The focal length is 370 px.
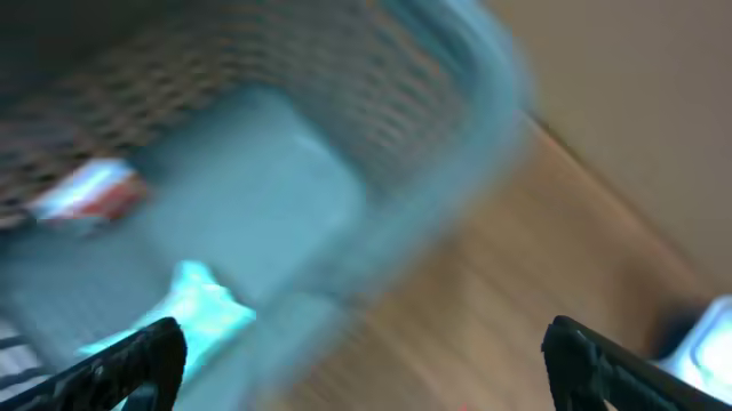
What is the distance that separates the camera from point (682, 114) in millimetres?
403

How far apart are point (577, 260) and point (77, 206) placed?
0.58m

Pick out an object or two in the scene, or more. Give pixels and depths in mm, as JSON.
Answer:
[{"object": "small red-and-white pack", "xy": [85, 191], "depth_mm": 356}]

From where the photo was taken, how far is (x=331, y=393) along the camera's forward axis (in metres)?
0.41

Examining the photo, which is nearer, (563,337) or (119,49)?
(563,337)

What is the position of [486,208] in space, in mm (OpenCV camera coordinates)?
(159, 2, 494)

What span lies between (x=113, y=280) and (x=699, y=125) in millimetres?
644

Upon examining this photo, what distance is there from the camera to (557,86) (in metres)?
0.49

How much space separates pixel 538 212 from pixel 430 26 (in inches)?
14.40

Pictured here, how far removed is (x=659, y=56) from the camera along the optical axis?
1.246 feet

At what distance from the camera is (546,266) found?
0.48 metres

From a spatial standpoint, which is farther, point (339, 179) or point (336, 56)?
point (339, 179)

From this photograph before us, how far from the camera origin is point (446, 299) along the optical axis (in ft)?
1.49

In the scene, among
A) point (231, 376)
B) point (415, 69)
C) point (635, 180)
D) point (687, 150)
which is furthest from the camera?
point (635, 180)

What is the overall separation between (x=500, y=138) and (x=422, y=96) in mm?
81

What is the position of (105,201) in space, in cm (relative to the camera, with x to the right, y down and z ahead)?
(-26.4, -0.5, 37.3)

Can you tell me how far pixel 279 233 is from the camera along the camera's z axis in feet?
1.37

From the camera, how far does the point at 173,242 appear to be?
400 mm
